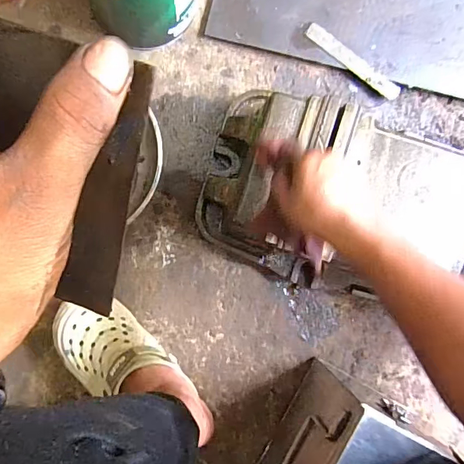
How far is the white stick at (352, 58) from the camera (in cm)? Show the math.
Edges: (306, 27), (396, 97)
Physical size: about 17.6 cm
Size in the image = sqrt((396 - 306)^2 + (97 - 27)^2) = 114 px
Focal length: about 440 px
Depth = focal length * physical size / size in the image = 440 * 17.6 / 114 = 67.9 cm
